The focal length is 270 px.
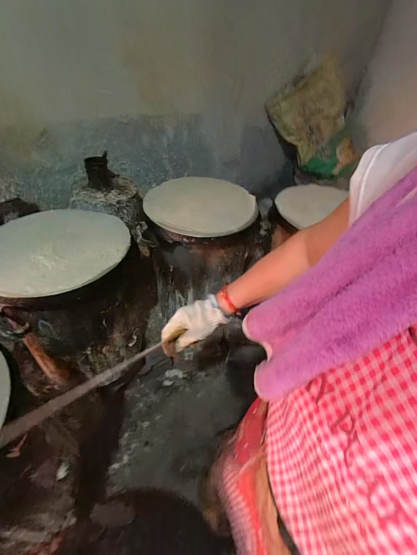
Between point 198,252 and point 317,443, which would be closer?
point 317,443

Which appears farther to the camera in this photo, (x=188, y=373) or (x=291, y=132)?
(x=291, y=132)

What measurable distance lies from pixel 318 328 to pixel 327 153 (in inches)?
78.45

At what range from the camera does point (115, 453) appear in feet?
3.789

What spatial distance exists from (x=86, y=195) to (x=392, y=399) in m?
1.228

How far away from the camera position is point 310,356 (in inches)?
8.00

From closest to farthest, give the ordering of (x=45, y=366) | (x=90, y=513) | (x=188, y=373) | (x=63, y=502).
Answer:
(x=63, y=502)
(x=45, y=366)
(x=90, y=513)
(x=188, y=373)

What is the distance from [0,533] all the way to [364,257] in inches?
28.96

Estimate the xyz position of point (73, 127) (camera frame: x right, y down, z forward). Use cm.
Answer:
(-58.5, -65.1, 119.0)

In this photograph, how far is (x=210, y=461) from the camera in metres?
1.113

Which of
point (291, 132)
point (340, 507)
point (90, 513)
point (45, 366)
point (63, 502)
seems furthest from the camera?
point (291, 132)

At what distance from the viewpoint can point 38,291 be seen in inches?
24.44

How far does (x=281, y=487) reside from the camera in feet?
0.881

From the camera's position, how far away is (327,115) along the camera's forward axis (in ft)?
5.907

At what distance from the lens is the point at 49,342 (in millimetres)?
748

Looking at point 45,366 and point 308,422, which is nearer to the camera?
point 308,422

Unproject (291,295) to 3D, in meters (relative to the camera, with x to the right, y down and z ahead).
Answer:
(0.069, 0.015, 0.229)

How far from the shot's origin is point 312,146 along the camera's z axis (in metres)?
1.750

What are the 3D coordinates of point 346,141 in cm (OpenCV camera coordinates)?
(92.1, -91.2, 183.4)

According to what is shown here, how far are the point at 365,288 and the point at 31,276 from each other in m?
0.700

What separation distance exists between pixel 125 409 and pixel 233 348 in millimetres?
608

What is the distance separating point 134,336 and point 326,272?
86.0 cm

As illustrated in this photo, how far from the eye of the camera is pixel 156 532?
1.031 metres
